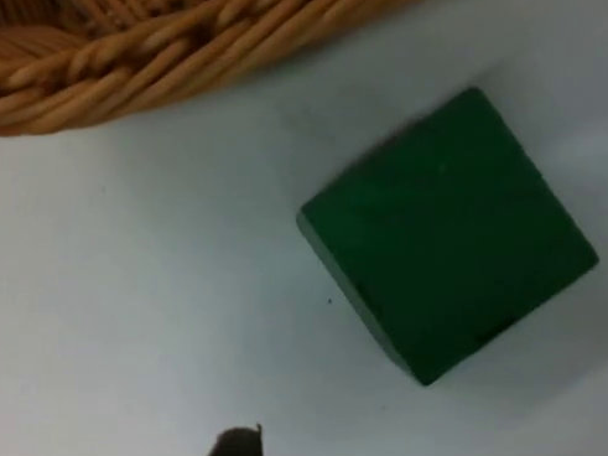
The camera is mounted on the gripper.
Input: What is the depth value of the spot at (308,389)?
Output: 21.1 cm
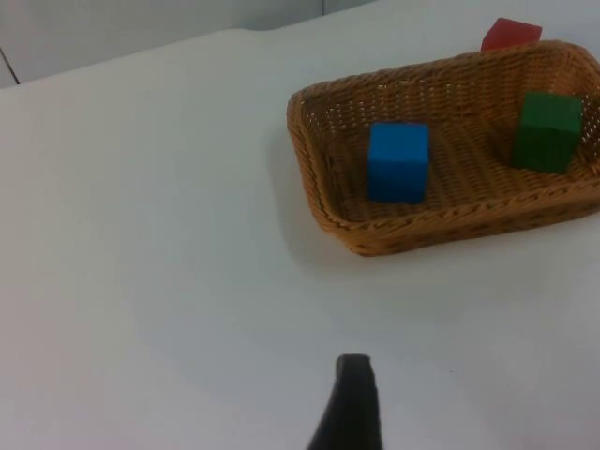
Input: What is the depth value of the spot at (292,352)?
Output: 44.0 cm
